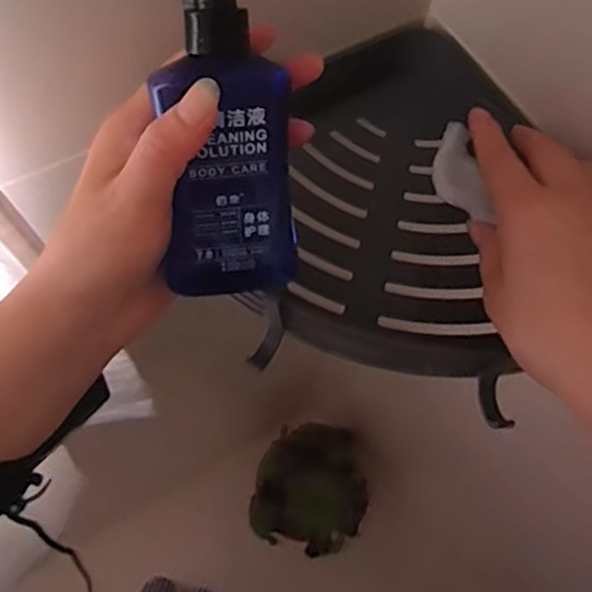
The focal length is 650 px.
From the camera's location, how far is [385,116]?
1.435ft

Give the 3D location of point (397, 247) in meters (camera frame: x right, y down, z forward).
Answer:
(0.063, -0.035, 0.407)

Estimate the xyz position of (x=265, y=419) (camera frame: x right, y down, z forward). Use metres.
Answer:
(-0.061, 0.225, 1.411)

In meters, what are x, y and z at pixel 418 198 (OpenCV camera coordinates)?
(0.080, -0.067, 0.417)

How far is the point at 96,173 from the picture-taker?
10.42 inches

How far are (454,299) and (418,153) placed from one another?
102 millimetres

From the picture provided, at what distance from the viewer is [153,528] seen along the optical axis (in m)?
1.414

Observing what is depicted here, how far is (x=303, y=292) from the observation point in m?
0.389

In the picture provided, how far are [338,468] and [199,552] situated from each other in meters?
0.432

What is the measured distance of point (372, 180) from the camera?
0.420 meters

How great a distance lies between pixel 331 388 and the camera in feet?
4.477

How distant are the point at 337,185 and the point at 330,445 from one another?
76.8cm

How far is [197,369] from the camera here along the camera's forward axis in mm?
1427

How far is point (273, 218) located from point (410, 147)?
190 mm

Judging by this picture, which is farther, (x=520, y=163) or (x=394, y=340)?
(x=394, y=340)

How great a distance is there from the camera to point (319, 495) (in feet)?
3.696

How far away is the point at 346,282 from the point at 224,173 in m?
0.155

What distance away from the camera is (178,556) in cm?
140.4

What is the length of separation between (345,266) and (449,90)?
0.151 m
